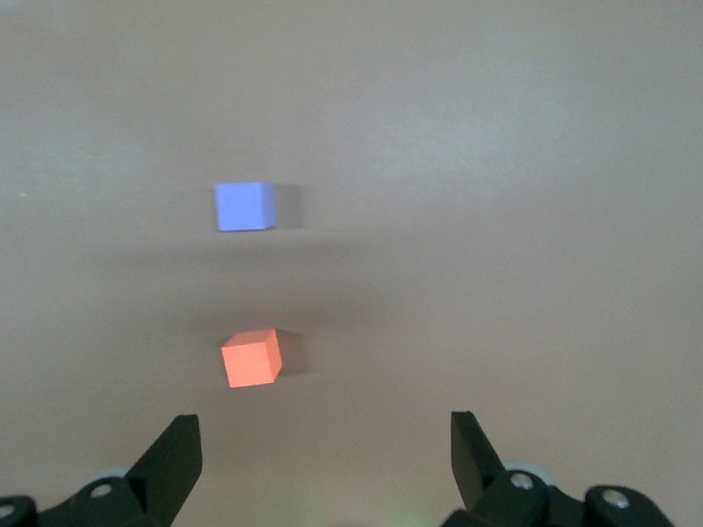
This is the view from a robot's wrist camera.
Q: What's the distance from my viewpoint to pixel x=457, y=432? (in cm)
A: 14.9
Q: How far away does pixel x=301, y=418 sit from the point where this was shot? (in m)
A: 0.663
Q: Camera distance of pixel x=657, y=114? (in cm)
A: 55.7
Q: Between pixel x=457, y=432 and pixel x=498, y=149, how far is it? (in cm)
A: 50.5
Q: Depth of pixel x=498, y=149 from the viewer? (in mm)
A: 576
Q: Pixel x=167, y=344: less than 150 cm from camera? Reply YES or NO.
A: YES
